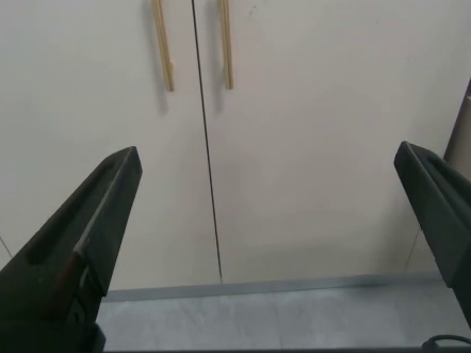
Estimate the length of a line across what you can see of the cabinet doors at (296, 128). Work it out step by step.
Actual size ≈ 39.6 cm
Endpoints: (208, 128), (452, 128)
Size in pixels = 452 − 208 = 244 px
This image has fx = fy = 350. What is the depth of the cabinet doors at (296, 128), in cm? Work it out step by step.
Depth = focal length × actual size ÷ size in pixels = 350 × 39.6 ÷ 244 = 56.8 cm
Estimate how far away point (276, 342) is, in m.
0.74
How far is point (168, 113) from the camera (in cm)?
51.1
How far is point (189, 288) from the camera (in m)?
0.81
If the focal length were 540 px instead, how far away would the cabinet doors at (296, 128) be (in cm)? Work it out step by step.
Depth = focal length × actual size ÷ size in pixels = 540 × 39.6 ÷ 244 = 87.6 cm
